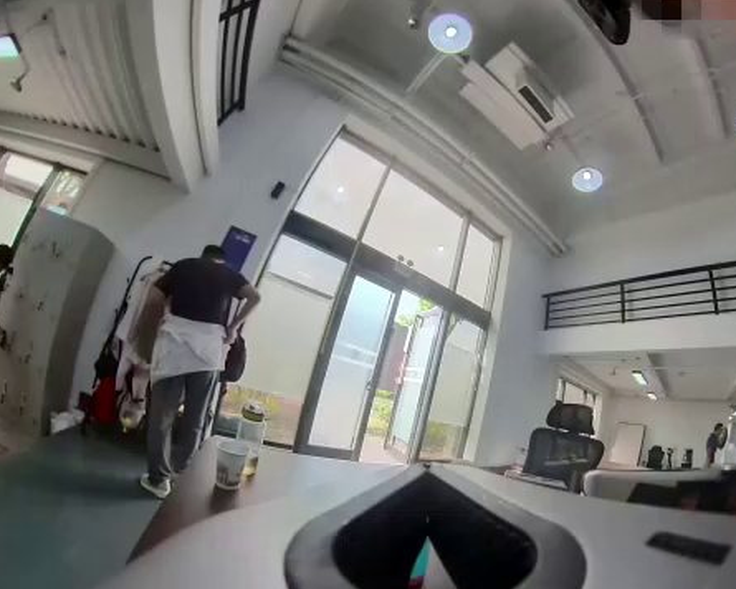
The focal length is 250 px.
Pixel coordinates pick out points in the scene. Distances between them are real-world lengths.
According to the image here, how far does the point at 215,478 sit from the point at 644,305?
5.029m

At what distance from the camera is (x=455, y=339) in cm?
355.2

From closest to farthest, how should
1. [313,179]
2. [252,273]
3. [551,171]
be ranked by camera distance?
[252,273] → [313,179] → [551,171]

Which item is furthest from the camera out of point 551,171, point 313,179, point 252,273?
point 551,171

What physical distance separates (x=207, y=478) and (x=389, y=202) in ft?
12.201

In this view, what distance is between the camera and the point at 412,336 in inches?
143.77

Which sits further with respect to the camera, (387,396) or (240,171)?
(387,396)

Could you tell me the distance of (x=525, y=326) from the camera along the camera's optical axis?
3801 mm

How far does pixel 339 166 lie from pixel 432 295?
2.261 metres

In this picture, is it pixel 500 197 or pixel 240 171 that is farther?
pixel 500 197

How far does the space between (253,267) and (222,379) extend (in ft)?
3.685

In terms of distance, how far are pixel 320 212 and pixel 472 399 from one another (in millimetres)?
3468

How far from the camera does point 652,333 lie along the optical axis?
2169 mm

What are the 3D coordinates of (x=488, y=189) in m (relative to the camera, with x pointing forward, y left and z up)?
(3.800, -1.932, 1.834)

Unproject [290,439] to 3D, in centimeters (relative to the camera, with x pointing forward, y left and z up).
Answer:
(250.1, 92.7, -156.6)

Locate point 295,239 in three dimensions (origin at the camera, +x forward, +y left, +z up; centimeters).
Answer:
(305.1, 87.4, 66.9)

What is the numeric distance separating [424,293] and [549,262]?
10.730ft

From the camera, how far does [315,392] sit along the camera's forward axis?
2.666 metres

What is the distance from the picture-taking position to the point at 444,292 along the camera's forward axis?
3566 mm

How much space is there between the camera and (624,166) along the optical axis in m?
2.855

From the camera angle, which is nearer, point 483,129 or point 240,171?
point 240,171

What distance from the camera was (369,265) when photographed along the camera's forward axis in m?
3.253

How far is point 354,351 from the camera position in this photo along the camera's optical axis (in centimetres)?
298.8
